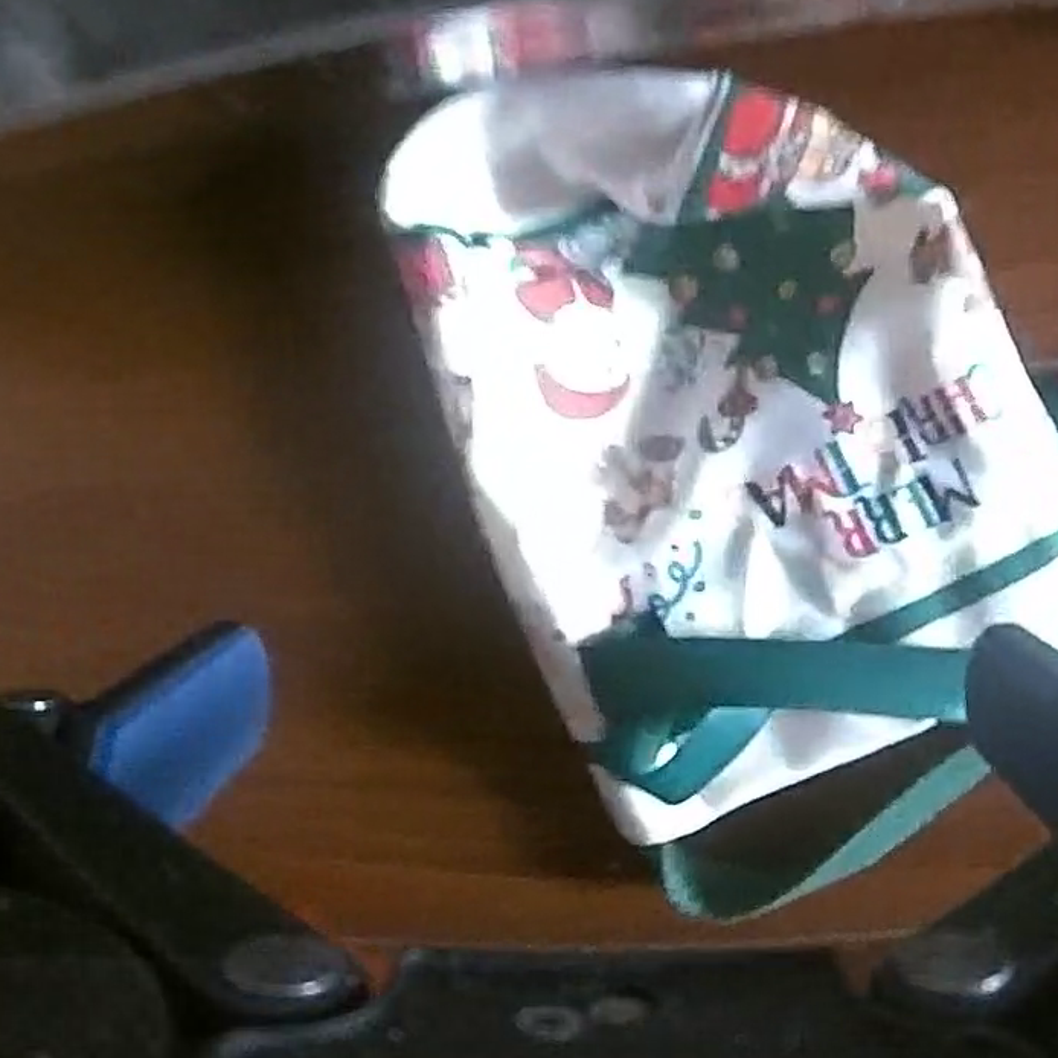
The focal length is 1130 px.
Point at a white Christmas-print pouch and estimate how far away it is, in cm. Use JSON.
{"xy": [737, 389], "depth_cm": 26.2}
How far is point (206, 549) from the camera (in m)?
0.312
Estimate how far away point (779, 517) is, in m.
0.259
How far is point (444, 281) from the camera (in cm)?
26.6
